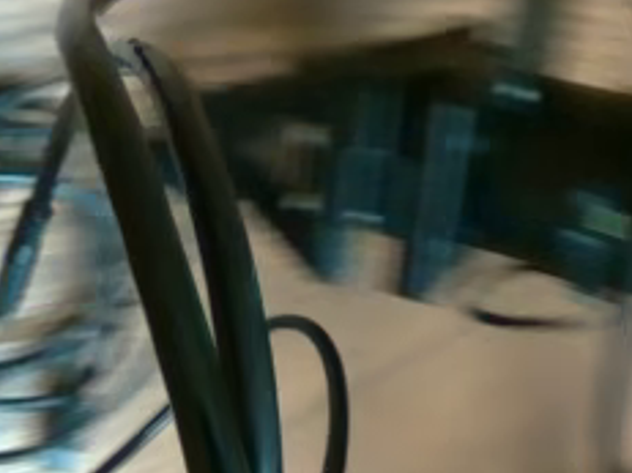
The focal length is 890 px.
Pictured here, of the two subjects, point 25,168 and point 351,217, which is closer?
point 351,217

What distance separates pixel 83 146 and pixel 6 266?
0.051m

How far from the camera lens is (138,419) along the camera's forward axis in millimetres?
373

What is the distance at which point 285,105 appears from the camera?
0.263m

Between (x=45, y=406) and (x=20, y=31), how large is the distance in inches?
5.70

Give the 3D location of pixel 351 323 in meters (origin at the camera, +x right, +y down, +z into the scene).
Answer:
(0.017, 0.043, 0.432)

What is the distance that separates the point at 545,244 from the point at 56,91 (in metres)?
0.169

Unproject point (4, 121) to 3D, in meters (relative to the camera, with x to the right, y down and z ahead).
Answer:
(-0.105, -0.038, 0.295)

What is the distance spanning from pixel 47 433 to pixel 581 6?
12.80 inches

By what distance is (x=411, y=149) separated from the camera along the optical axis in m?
0.251

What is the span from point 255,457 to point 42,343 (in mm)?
275

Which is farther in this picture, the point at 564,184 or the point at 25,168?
the point at 25,168

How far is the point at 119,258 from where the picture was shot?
1.117 ft

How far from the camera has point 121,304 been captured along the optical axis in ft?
1.144

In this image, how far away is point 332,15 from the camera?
36.3 cm

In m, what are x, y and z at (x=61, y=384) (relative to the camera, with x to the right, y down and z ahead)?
(-0.101, 0.058, 0.344)

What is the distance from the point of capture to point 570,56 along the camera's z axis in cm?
46.2

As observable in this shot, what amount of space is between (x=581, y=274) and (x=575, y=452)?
38.9cm

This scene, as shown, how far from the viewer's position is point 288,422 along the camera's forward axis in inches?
16.87

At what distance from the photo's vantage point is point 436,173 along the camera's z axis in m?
0.252
